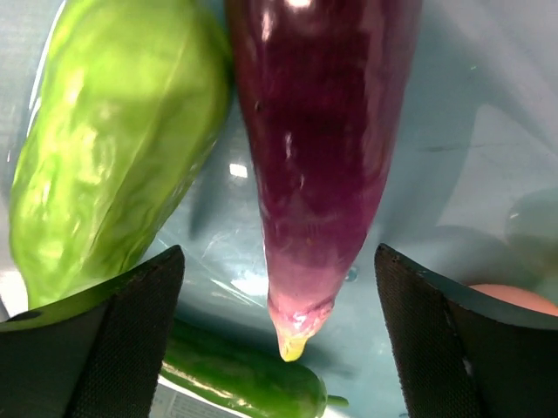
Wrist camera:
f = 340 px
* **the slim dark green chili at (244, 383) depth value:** 16.9 cm
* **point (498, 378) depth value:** 6.5 cm
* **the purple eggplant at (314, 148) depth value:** 8.2 cm
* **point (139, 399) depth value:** 10.3 cm
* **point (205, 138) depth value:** 9.7 cm
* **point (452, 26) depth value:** 10.5 cm
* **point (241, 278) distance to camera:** 16.5 cm
